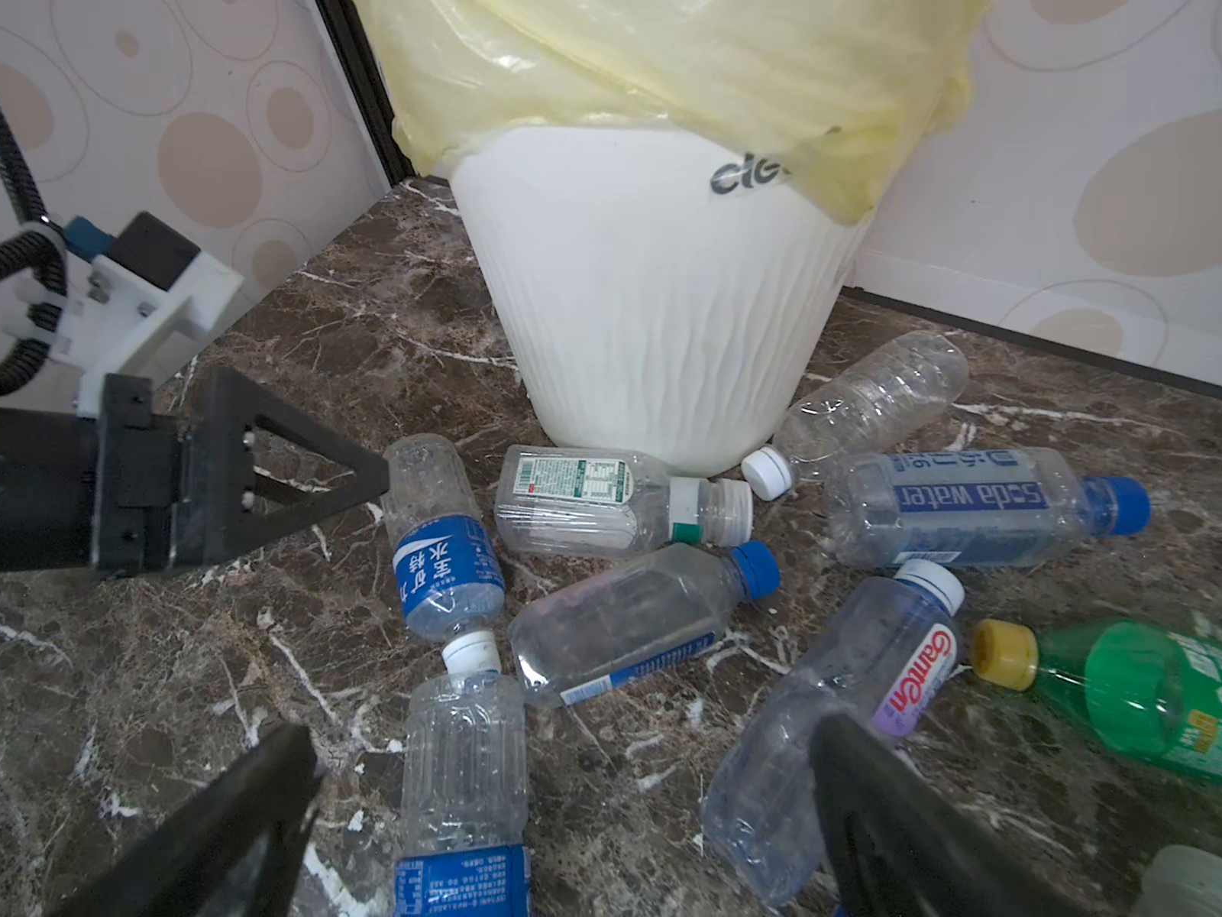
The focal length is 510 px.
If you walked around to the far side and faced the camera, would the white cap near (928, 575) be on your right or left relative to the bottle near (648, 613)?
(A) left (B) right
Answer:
A
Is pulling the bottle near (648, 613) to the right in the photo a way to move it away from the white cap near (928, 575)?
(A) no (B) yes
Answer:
A
